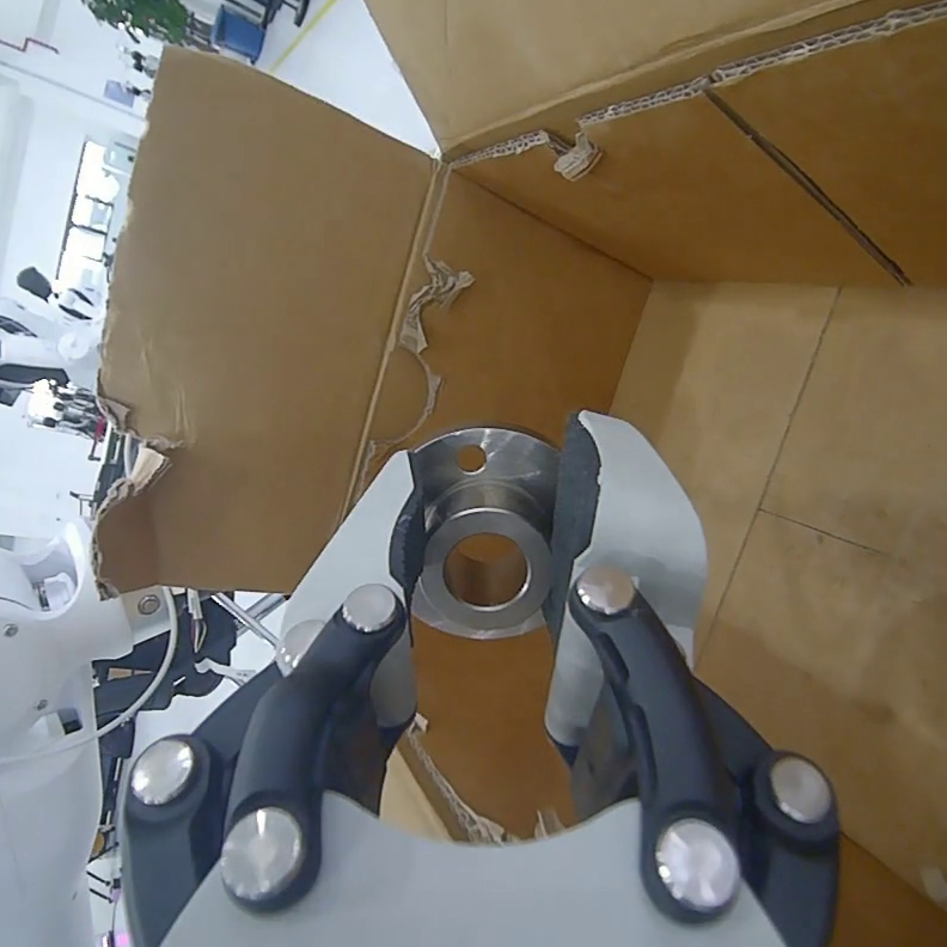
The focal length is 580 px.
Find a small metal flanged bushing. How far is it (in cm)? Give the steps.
Position in the image: (486, 481)
Endpoints: (484, 427), (484, 639)
Size in pixels = 639 - 427 = 212 px
Real size ≈ 4.9 cm
Distance from the camera = focal length * real size / size in pixels = 580 * 4.9 / 212 = 13.4 cm
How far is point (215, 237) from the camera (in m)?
0.239
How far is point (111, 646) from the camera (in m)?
0.299
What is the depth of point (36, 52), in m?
5.093
